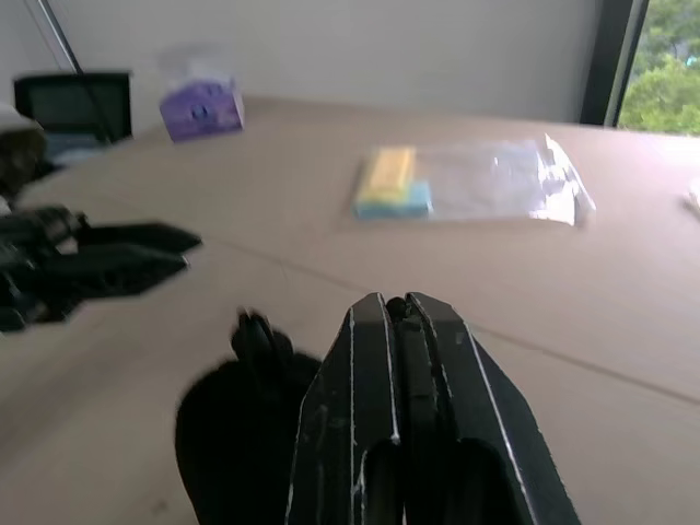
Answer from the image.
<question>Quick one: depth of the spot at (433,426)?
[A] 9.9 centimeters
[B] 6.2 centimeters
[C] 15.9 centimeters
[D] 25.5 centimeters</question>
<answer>B</answer>
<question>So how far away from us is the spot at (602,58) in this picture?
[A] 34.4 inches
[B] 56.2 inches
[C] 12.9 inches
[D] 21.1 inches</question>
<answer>A</answer>
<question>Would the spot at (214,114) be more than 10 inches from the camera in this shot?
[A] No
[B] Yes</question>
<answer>B</answer>
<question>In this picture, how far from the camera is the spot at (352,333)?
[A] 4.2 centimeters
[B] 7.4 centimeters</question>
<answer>B</answer>
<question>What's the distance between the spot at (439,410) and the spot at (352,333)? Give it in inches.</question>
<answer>0.8 inches</answer>
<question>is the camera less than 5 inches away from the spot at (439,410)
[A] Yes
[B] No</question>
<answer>A</answer>
